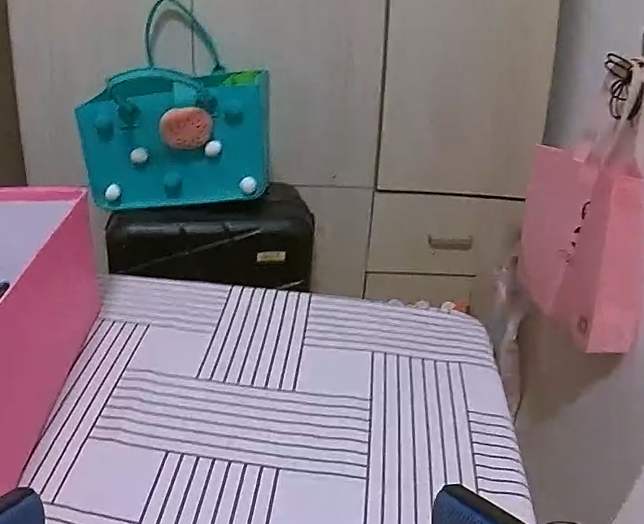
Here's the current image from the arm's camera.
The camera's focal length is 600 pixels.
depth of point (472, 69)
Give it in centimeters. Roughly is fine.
113 cm.
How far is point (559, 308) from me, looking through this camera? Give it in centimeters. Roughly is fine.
93 cm.
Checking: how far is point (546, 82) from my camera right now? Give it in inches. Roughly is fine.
45 in.
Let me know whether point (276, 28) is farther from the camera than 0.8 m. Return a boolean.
True
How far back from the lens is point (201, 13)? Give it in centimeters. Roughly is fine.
104 cm.
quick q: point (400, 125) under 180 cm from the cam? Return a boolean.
True
